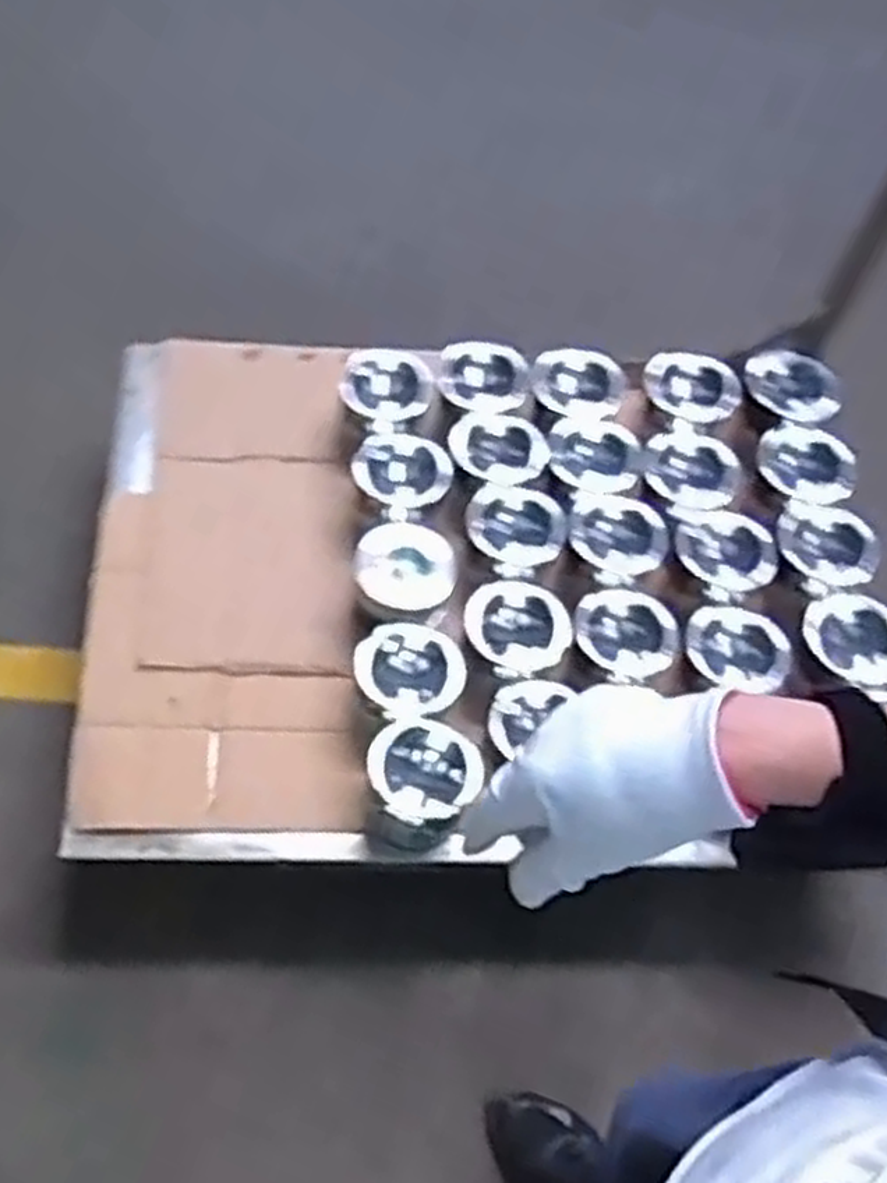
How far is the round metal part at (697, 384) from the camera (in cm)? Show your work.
Opposite edges: (642, 387), (741, 387)
Actual size ≈ 13.8 cm
Size in the image = 741 - 642 = 99 px
Focal length ≈ 1060 px
Depth = focal length · actual size / size in the image = 1060 · 13.8 / 99 = 147.8 cm
